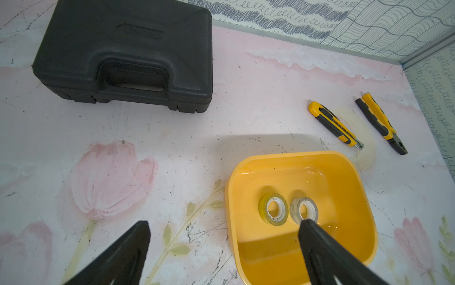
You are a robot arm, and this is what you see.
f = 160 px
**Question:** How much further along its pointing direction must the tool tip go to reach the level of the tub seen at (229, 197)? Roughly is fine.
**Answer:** About 4 inches

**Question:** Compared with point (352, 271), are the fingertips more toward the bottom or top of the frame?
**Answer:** Top

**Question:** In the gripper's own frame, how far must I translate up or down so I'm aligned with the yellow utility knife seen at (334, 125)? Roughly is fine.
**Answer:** Down 2 inches

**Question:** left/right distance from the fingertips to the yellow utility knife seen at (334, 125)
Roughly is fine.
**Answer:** Right 10 inches

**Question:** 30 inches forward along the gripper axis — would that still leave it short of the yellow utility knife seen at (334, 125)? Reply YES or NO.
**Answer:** NO

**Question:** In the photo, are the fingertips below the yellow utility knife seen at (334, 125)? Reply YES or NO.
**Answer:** YES

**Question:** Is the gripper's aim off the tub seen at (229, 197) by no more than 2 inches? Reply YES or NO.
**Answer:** NO

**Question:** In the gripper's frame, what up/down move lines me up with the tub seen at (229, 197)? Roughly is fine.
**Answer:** Down 3 inches

